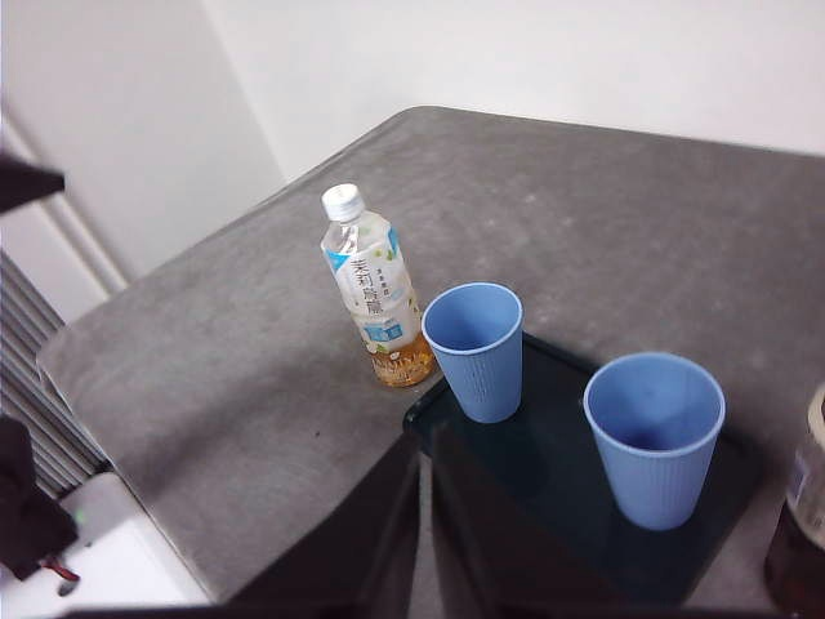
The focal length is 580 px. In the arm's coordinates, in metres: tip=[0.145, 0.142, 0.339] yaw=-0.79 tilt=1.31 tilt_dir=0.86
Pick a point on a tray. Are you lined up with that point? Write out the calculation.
Tray: at (567, 515)
Going straight down, the gripper lands: below the image
Error right in the image ≈ 0.027 m
Error up in the image ≈ 0.179 m
Image right, in the arm's axes = (cos(yaw), sin(yaw)) = (cos(-0.79), sin(-0.79)) = (0.704, -0.710)
Image up, in the arm's axes = (-sin(yaw), cos(yaw)) = (0.710, 0.704)
Move = error right · image right + error up · image up = 0.027 · (0.704, -0.710) + 0.179 · (0.710, 0.704) = (0.146, 0.107) m
Goal = tip + move = (0.145, 0.142) + (0.146, 0.107) = (0.291, 0.249) m
Distance to move = √(0.146² + 0.107²) = 0.181 m
Lined up (within 0.02 m)? 0.181 ≥ 0.02, so no
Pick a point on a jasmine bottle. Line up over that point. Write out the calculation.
Jasmine bottle: at (374, 290)
Going straight down, the gripper lands: below the image
Error right in the image ≈ -0.093 m
Error up in the image ≈ 0.328 m
Image right, in the arm's axes = (cos(yaw), sin(yaw)) = (cos(-0.79), sin(-0.79)) = (0.704, -0.710)
Image up, in the arm's axes = (-sin(yaw), cos(yaw)) = (0.710, 0.704)
Move = error right · image right + error up · image up = -0.093 · (0.704, -0.710) + 0.328 · (0.710, 0.704) = (0.167, 0.297) m
Goal = tip + move = (0.145, 0.142) + (0.167, 0.297) = (0.312, 0.439) m
Distance to move = √(0.167² + 0.297²) = 0.341 m
Lined up before moving (within 0.02 m)? 0.341 ≥ 0.02, so no
